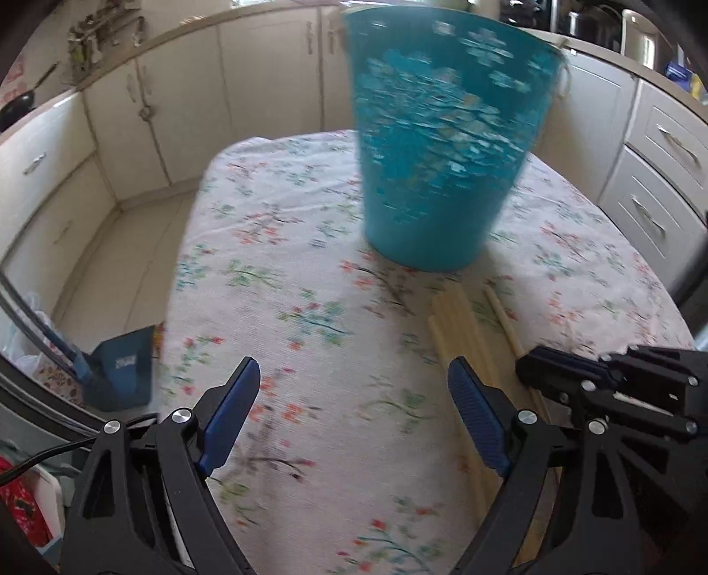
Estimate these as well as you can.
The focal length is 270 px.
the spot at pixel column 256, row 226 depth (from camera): 8.4 inches.
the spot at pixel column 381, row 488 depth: 3.9 inches.
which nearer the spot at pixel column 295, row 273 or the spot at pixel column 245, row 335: The spot at pixel column 245, row 335.
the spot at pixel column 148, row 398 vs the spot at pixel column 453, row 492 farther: The spot at pixel column 148, row 398.
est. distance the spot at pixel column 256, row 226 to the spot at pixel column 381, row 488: 8.1 inches.
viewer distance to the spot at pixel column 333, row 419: 4.8 inches.
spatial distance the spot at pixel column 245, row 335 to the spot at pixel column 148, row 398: 23.5 inches.
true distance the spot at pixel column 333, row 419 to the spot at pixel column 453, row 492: 2.8 inches.
